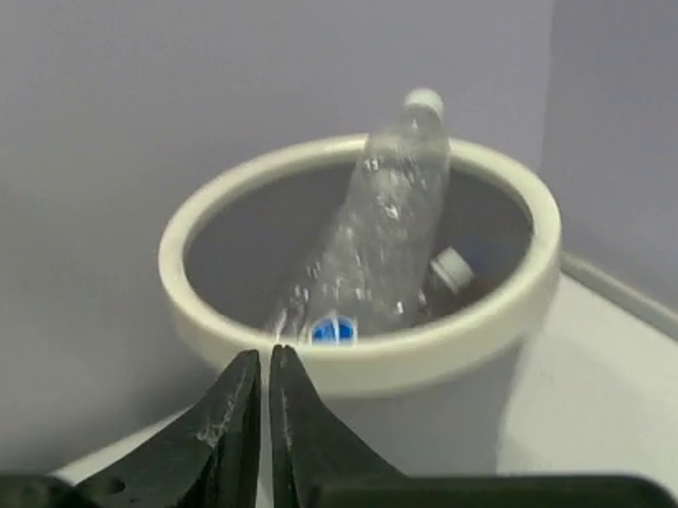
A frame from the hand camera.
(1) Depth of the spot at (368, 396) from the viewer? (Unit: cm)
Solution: 35.2
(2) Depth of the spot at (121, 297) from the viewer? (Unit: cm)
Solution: 61.1
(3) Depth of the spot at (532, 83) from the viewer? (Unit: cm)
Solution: 76.2
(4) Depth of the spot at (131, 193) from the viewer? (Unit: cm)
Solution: 57.1
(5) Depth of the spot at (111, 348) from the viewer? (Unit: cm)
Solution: 63.1
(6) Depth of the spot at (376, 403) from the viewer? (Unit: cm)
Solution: 35.9
